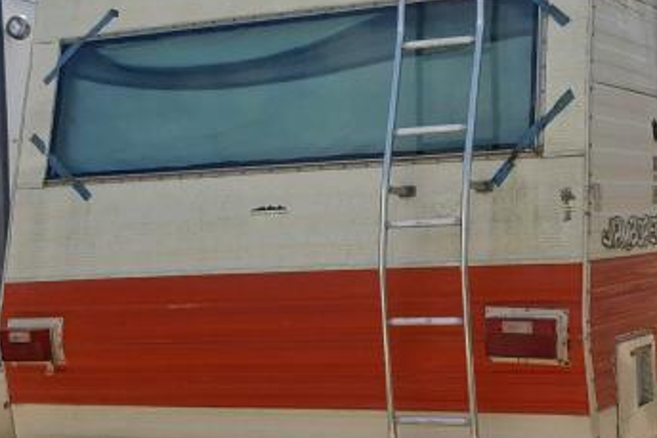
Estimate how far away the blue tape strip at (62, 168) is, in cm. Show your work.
Edges: (29, 137), (88, 201)
Real span: about 36.8 cm
Apparent span = sqrt((88 - 29)^2 + (201 - 137)^2) = 87 px
Focal length: about 1190 px
Depth = focal length * real span / apparent span = 1190 * 36.8 / 87 = 503.4 cm
